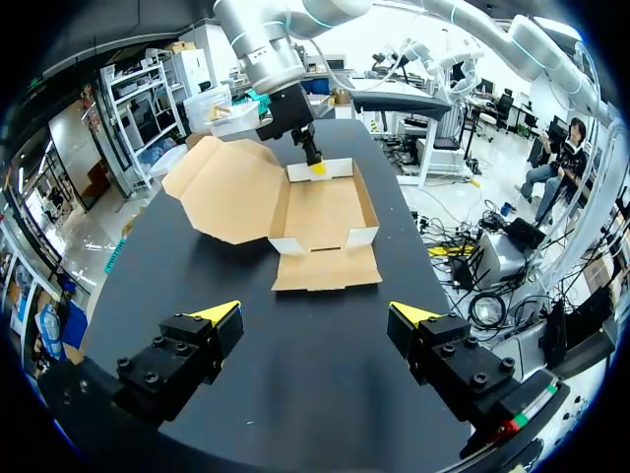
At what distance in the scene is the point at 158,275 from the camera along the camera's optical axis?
29.6 cm

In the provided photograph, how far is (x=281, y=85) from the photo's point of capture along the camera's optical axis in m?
0.270

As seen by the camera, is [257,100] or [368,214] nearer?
[368,214]

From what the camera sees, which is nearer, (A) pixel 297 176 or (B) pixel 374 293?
(B) pixel 374 293

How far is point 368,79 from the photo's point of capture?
171.8 cm

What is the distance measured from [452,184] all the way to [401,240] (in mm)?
1789

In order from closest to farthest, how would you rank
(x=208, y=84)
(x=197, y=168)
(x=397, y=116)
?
1. (x=197, y=168)
2. (x=397, y=116)
3. (x=208, y=84)

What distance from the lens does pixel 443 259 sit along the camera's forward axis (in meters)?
0.994

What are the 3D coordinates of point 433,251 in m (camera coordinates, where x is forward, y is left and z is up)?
(1.103, -0.700, -0.121)

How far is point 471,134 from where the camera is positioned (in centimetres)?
158.4

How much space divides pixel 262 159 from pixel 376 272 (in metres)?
0.304

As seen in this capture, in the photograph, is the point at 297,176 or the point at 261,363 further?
the point at 297,176

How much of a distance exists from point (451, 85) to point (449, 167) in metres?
0.806

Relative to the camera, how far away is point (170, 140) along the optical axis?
2.530 m

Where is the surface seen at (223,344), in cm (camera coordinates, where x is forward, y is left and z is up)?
(8.0, 4.4, -5.3)

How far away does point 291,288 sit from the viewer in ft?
0.839

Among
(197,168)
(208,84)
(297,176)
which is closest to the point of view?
(197,168)

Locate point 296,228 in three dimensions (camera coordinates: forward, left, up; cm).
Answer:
(33.8, 3.3, 0.6)

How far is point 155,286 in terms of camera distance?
0.280 meters

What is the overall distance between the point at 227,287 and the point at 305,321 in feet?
0.412

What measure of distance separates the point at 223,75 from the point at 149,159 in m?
2.783

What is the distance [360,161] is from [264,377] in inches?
18.52

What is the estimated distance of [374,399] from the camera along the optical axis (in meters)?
0.160
